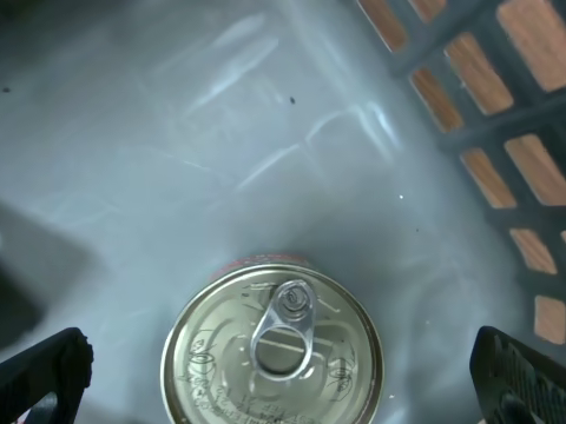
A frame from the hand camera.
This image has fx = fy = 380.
1. What depth would a depth sensor at the camera report for the spot at column 323, row 231?
~6.4 inches.
2. How far away from the viewer does the spot at column 545, row 181 sit?
~4.9 inches.
3. What's the distance to the spot at column 379, row 41 from the camera position?
~6.0 inches.
4. Taking depth into account, what's the distance between the spot at column 4, row 319 and the spot at column 323, row 231?
~5.4 inches.
5. In this picture, how far from the camera is the spot at column 190, row 105?
~6.2 inches.
6. Depth estimate for the spot at column 59, row 259, please.
~6.2 inches.
7. Distance of the spot at column 513, row 244 from the lens?
~6.0 inches.
8. In the actual world, the spot at column 379, row 41 is how far from the spot at column 59, row 259?
~6.2 inches.
